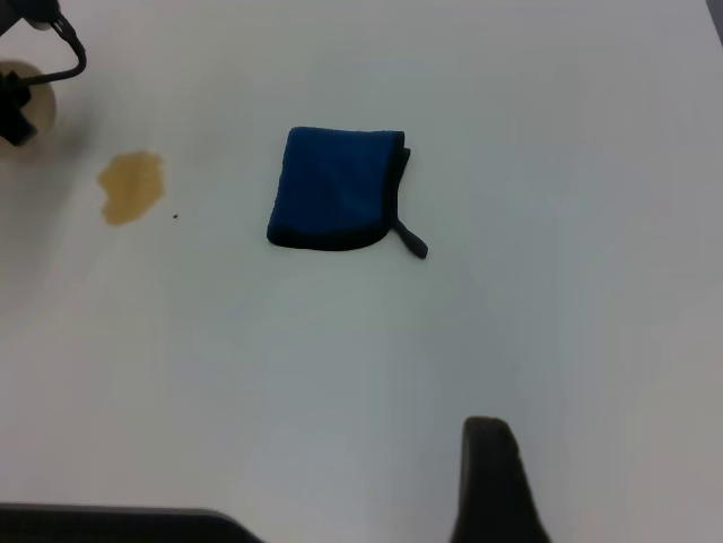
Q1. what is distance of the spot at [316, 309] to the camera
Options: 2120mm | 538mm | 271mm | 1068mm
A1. 538mm

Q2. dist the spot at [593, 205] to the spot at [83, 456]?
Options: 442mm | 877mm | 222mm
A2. 442mm

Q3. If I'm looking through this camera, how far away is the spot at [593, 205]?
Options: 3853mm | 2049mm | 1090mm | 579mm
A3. 579mm

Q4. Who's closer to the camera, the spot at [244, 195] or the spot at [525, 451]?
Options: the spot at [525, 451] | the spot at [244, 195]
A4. the spot at [525, 451]

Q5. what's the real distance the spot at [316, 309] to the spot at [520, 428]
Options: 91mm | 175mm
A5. 175mm

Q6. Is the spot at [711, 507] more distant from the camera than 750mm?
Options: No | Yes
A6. No

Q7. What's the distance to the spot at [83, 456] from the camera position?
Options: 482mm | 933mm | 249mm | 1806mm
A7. 482mm

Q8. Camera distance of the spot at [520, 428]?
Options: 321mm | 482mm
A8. 482mm

